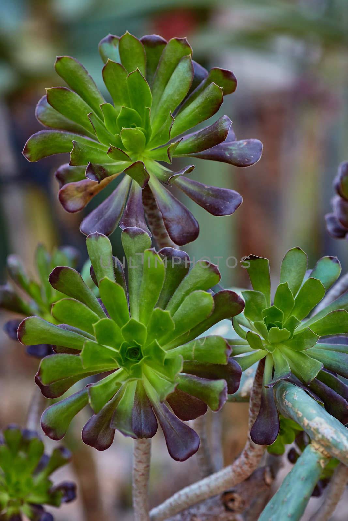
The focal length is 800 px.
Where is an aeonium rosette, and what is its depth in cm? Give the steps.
Position in the image: (140, 134)
Edges: (37, 109), (254, 161)
Size in pixels = √((254 − 37)² + (161 − 109)²) = 223 px
Real size ≈ 15.3 cm
Distance from the camera = focal length × real size / size in pixels = 800 × 15.3 / 223 = 54.9 cm
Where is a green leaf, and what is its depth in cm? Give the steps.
Position in the image: (134, 263)
Edges: (133, 317), (135, 228)
Size in pixels = √((135 − 133)² + (317 − 228)²) = 89 px
Real size ≈ 5.8 cm
Distance from the camera = focal length × real size / size in pixels = 800 × 5.8 / 89 = 52.1 cm
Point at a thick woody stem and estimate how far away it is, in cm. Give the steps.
Position in the image: (156, 220)
Edges: (143, 189), (166, 247)
Size in pixels = √((166 − 143)² + (247 − 189)²) = 62 px
Real size ≈ 4.5 cm
Distance from the camera = focal length × real size / size in pixels = 800 × 4.5 / 62 = 58.1 cm
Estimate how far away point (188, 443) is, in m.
0.492
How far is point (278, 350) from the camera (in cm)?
52.8
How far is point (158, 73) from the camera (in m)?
0.568
